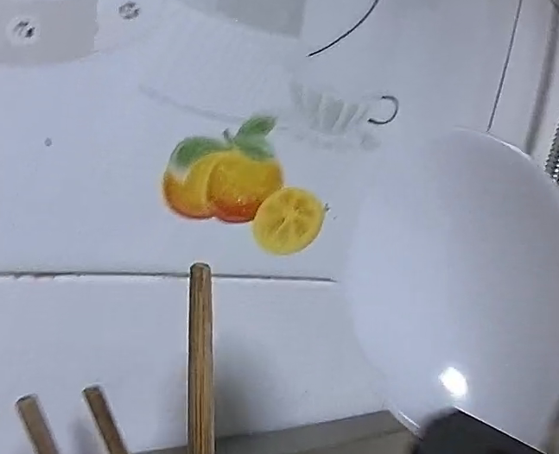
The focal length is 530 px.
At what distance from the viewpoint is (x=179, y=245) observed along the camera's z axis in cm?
24.8

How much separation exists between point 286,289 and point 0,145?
0.173m

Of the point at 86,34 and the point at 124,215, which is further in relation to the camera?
the point at 124,215

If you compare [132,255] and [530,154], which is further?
[530,154]

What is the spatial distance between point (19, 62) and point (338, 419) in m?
0.314

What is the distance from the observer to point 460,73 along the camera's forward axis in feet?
1.058

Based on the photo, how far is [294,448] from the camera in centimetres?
32.4

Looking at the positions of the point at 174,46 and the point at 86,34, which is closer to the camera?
the point at 86,34

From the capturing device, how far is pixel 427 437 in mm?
131

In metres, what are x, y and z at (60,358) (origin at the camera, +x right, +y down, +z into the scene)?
(-0.103, 0.060, 0.229)

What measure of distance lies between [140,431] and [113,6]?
21.8 cm

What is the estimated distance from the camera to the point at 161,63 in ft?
0.700

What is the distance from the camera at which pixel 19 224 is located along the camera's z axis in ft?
0.655

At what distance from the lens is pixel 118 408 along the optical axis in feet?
0.847

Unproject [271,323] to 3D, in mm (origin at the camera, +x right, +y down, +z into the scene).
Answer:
(-4, 55, 301)

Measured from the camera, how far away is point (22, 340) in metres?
0.215

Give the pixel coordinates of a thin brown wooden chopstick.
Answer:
(200,400)
